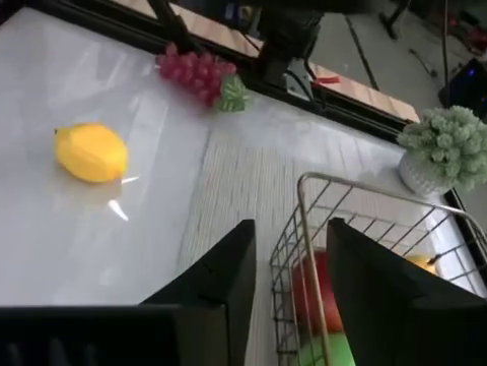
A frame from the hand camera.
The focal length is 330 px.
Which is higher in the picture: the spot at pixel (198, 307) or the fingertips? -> The fingertips are higher in the picture.
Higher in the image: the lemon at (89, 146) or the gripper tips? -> The lemon at (89, 146) is higher in the image.
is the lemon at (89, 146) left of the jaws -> Yes.
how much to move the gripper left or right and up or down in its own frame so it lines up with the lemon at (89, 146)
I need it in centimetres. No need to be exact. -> The sideways and vertical offset from the gripper's axis to the lemon at (89, 146) is 17cm to the left and 2cm down.
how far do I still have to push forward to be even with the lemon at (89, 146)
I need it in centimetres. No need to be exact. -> Projected onto the approach axis, the distance from the fingertips to the lemon at (89, 146) comes to 20cm.
